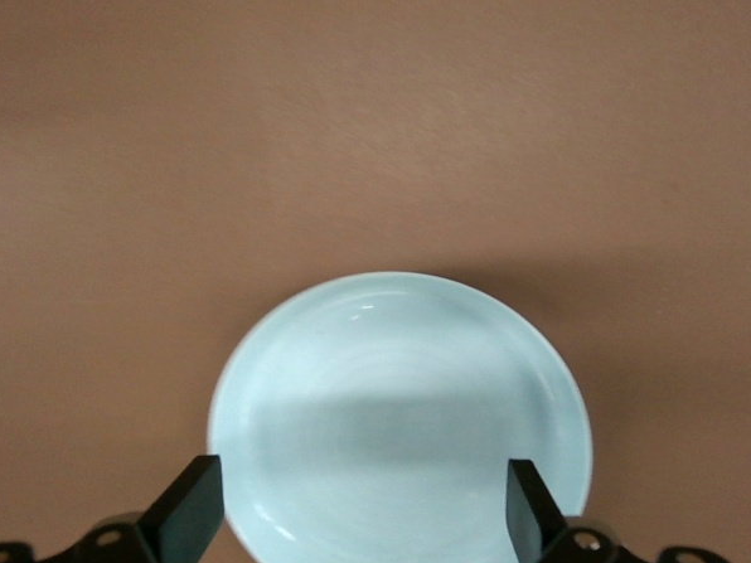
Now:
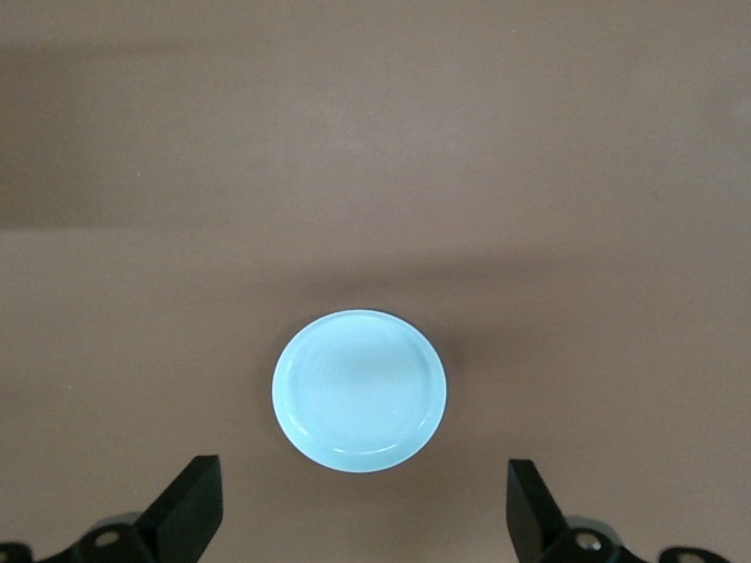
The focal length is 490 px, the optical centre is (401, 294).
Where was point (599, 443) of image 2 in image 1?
out of view
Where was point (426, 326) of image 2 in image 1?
[535, 309]
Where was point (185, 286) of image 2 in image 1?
[40, 240]
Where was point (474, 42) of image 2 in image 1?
out of view
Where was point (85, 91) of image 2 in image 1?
out of view
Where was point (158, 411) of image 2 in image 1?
[12, 486]
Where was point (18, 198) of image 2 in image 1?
out of view
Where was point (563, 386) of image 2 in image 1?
out of view
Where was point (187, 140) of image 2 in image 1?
out of view
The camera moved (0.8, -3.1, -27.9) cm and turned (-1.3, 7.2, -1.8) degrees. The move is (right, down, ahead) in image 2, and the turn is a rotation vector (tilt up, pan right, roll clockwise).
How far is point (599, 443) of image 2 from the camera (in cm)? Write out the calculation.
Match in image 1: out of view, so can't triangulate
Depth ~ 55.0 cm
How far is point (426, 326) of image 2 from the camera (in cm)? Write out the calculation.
Match in image 1: (535, 309)
Lens distortion: small
Corrected for the turn = (535, 309) rotated by (1.3, -7.2, 1.8) degrees = (470, 301)
Disparity in x = 470 - 426 = 44 px
Pixels from centre = 470 - 401 = 69 px
Depth = (focal length * move right - pixels from centre * move ahead) / disparity = (490 * 0.8 - 69 * (-27.9)) / 44 = (392 - (-1925.1)) / 44 = 2317.1 / 44 = 52.7 cm
